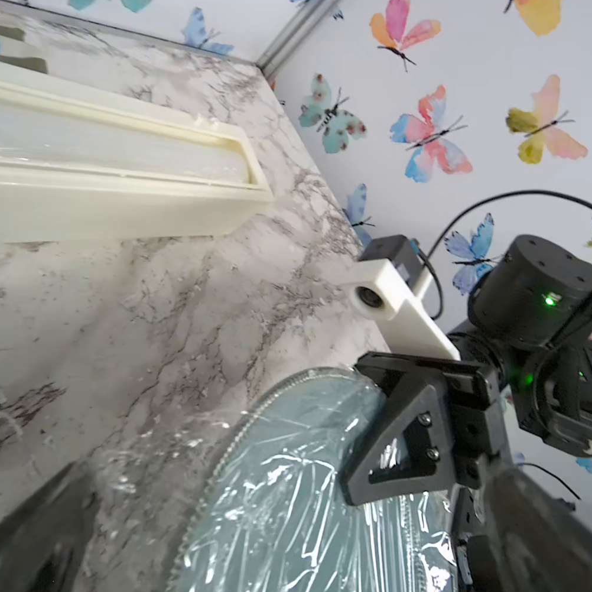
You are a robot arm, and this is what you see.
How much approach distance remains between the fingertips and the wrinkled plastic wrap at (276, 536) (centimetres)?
approx. 3.3 centimetres
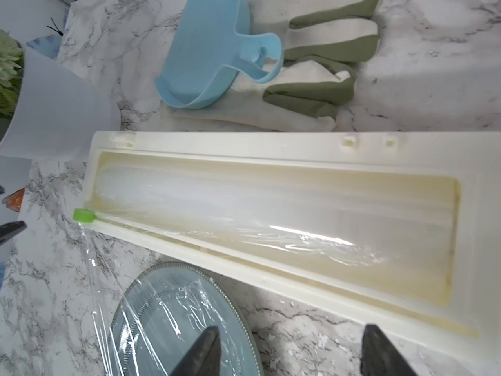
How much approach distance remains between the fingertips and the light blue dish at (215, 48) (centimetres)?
approx. 26.6 centimetres
